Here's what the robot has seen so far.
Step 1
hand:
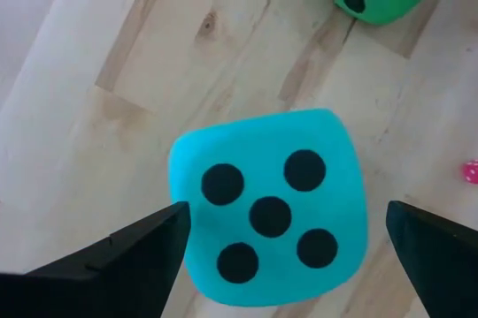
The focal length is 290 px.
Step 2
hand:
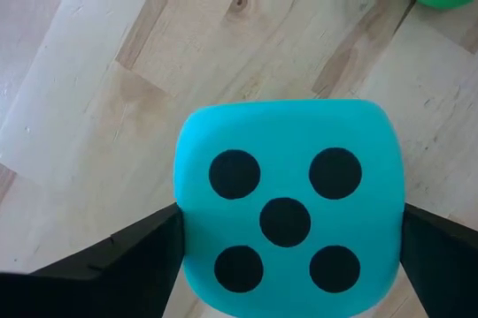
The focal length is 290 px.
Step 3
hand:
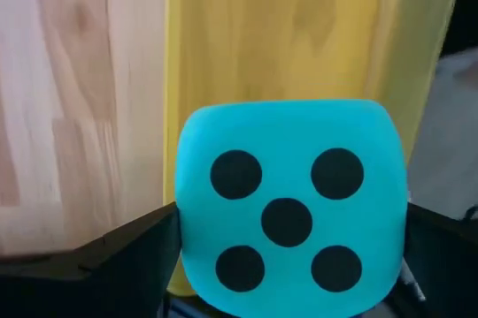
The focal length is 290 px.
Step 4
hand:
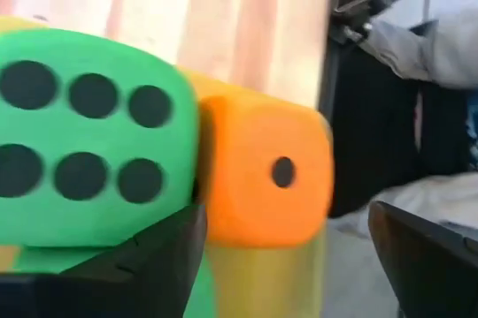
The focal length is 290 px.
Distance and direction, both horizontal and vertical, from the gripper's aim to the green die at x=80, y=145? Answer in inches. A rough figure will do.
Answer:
3 left; 1 up
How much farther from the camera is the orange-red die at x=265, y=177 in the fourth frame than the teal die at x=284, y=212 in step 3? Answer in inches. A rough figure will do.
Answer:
2
